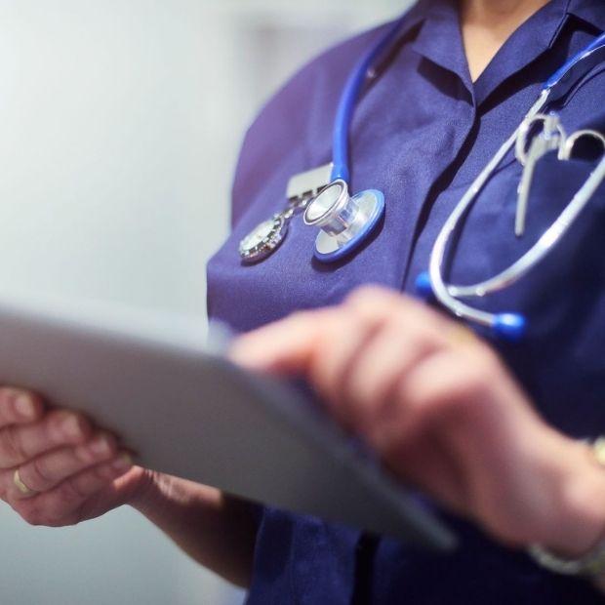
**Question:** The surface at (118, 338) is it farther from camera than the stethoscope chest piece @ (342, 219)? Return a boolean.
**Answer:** False

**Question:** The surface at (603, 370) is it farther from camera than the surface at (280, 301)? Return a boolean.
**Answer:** False

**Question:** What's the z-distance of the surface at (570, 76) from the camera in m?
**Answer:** 0.477

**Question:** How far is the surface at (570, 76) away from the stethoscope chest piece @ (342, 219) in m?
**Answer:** 0.139

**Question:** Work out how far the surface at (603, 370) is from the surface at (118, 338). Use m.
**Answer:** 0.217

